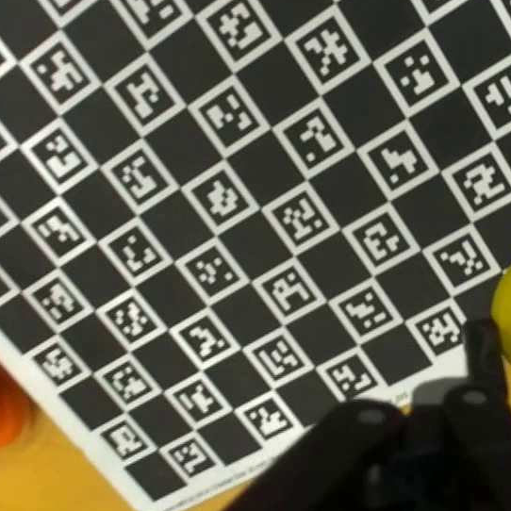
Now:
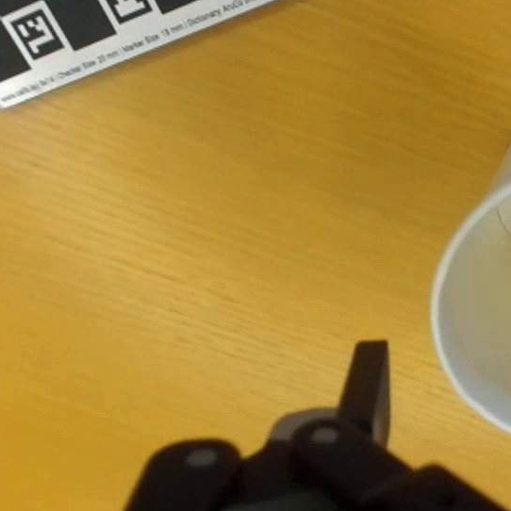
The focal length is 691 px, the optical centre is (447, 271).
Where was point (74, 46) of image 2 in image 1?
[225, 463]
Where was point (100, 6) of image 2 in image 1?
[246, 429]
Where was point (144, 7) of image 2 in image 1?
[286, 424]
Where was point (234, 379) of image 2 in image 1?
out of view
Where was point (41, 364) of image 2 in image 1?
out of view
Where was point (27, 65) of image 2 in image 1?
[184, 482]
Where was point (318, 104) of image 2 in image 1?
hidden
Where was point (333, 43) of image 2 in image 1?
hidden
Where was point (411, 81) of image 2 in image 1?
out of view
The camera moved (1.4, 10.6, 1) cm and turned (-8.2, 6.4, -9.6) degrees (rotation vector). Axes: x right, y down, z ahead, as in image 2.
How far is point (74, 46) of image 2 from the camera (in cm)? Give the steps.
Match in image 1: (225, 463)
Lens distortion: small
With the camera's turn undone = (225, 463) rotated by (8.2, -6.4, 9.6) degrees = (122, 320)
Shift in y = 320 − 46 = 274 px
Pixels from centre = 320 − 271 = 49 px
Depth = (focal length × move down − pixels from centre × move ahead) ÷ shift = (691 × 10.6 − 49 × 1) ÷ 274 = (7324.6 − 49) ÷ 274 = 7275.6 ÷ 274 = 26.6 cm
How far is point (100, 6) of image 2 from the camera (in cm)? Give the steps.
Match in image 1: (246, 429)
Lens distortion: small
With the camera's turn undone = (246, 429) rotated by (8.2, -6.4, 9.6) degrees = (148, 290)
Shift in y = 290 − 6 = 284 px
Pixels from centre = 290 − 271 = 19 px
Depth = (focal length × move down − pixels from centre × move ahead) ÷ shift = (691 × 10.6 − 19 × 1) ÷ 284 = (7324.6 − 19) ÷ 284 = 7305.6 ÷ 284 = 25.7 cm
